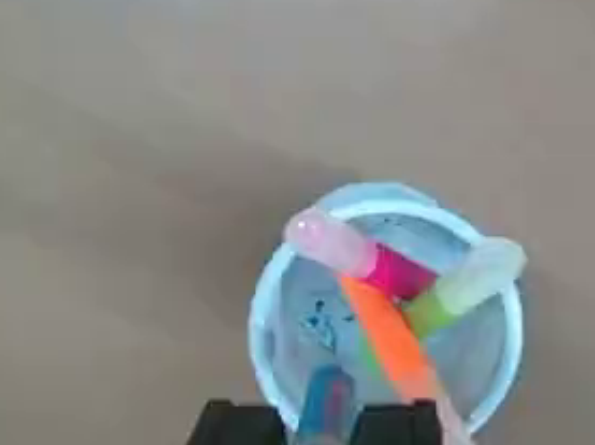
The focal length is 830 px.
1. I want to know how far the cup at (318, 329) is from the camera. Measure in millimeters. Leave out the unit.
365
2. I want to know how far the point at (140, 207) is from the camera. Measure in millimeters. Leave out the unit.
366
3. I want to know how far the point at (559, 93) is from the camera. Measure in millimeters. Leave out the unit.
348
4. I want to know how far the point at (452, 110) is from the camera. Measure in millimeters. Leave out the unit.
352
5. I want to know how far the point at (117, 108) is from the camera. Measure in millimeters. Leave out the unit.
360
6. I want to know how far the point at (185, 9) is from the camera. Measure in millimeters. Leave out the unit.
352
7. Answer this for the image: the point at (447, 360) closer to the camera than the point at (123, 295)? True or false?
True.
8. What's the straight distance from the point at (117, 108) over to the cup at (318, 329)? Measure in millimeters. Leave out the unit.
128
